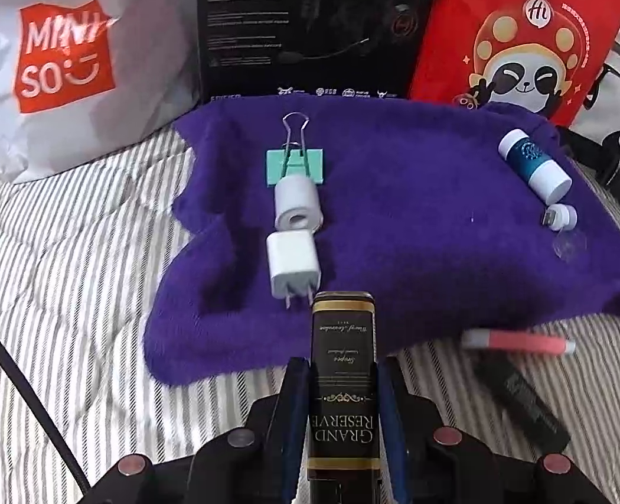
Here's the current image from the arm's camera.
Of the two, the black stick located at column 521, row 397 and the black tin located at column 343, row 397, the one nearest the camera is the black tin.
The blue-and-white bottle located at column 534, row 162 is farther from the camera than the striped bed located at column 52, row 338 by 9 centimeters.
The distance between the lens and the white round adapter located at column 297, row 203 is 22 centimeters.
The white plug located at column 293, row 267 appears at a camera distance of 19 centimeters.
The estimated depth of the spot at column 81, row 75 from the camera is 20 centimeters.
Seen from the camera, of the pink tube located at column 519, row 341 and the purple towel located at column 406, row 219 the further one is the purple towel.
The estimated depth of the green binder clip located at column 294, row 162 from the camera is 26 centimeters.
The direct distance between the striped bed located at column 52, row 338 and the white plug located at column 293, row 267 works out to 17 centimeters.
